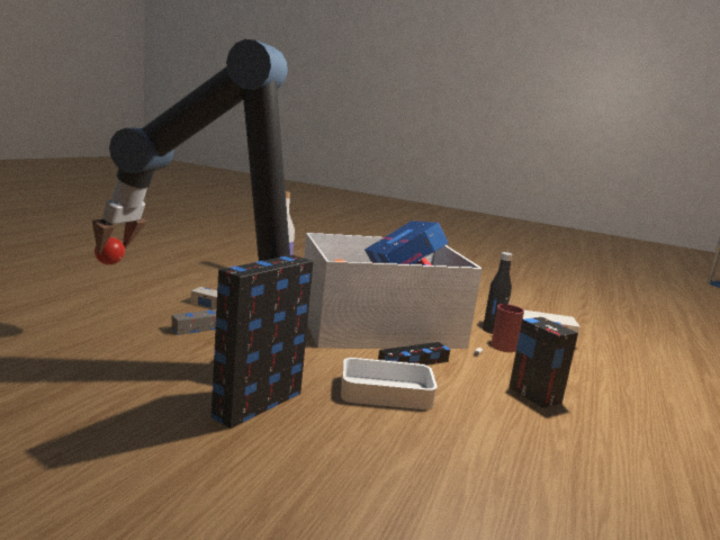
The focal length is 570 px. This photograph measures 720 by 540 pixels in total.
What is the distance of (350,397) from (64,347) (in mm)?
638

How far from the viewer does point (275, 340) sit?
1.05m

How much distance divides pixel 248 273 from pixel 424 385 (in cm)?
51.0

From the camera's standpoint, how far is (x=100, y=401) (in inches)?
41.53

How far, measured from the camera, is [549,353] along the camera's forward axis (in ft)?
3.95

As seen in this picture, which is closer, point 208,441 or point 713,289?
point 208,441

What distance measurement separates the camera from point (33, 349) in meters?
1.22

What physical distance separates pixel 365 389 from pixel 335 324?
0.27 metres

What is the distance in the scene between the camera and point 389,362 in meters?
1.26

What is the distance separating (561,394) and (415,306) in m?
0.39

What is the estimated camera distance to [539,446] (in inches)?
42.39

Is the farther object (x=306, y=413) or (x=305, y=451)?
(x=306, y=413)

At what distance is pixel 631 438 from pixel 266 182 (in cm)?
88.5

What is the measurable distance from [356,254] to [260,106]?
2.169 ft

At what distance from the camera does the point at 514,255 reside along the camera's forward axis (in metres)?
2.69

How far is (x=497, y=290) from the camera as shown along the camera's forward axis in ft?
5.25

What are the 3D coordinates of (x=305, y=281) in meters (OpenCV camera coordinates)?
(-0.103, 0.022, 1.087)

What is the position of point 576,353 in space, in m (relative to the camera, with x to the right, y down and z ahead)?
(0.588, 0.228, 1.558)

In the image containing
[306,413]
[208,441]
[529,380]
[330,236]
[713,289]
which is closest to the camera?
[208,441]

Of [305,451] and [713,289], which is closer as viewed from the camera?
[305,451]

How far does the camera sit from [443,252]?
1.67 m

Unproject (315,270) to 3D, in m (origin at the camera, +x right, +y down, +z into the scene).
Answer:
(-0.114, 0.001, 1.466)

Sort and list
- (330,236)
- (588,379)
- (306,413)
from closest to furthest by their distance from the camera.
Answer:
(306,413) → (588,379) → (330,236)
